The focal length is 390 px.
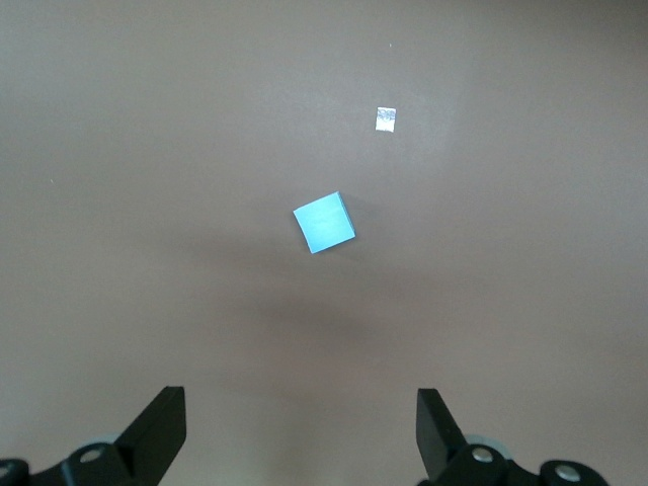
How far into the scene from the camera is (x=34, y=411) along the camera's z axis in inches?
24.55

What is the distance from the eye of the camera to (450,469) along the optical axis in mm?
101

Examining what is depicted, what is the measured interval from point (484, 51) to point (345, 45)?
0.591ft

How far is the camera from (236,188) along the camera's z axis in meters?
0.549

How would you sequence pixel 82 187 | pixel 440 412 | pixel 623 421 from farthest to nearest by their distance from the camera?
1. pixel 623 421
2. pixel 82 187
3. pixel 440 412

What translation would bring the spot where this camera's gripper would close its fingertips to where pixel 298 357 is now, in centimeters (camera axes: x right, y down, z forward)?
(-3.3, 10.5, 42.8)

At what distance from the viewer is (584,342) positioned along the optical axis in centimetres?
57.4

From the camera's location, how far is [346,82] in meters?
0.518

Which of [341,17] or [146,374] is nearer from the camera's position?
[341,17]

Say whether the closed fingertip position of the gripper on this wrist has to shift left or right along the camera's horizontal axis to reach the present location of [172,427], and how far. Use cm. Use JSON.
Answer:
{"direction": "left", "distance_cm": 4.5}

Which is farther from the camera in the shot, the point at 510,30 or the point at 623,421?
the point at 623,421

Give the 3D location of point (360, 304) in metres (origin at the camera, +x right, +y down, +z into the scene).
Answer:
(0.049, 0.083, 0.574)

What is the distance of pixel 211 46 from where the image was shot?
0.514 meters

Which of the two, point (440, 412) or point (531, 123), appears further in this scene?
point (531, 123)

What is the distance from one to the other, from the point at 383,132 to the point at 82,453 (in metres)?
0.495

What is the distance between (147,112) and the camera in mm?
533

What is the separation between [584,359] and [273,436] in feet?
1.602

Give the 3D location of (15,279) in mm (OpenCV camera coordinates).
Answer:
(-467, 49, 583)

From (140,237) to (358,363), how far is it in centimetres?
37.2

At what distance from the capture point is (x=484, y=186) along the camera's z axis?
21.17 inches

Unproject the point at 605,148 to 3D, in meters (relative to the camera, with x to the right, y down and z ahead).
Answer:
(0.375, -0.133, 0.523)

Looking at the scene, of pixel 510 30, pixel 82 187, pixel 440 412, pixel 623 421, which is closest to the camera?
pixel 440 412

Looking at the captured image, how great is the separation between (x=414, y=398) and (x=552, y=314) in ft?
0.780

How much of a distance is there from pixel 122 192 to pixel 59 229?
0.368ft

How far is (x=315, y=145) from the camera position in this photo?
1.753ft

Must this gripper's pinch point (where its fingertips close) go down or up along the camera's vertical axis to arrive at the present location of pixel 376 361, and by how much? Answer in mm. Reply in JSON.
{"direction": "down", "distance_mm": 110}

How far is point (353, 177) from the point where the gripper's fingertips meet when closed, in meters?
0.411
